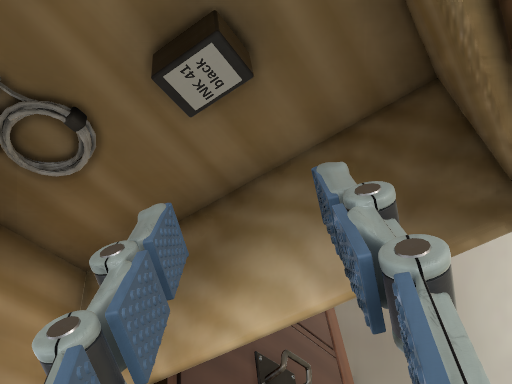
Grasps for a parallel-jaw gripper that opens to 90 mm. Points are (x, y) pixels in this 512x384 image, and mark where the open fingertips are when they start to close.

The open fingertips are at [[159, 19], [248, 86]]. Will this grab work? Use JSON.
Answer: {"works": true}

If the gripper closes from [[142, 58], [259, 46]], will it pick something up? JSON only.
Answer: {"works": true}

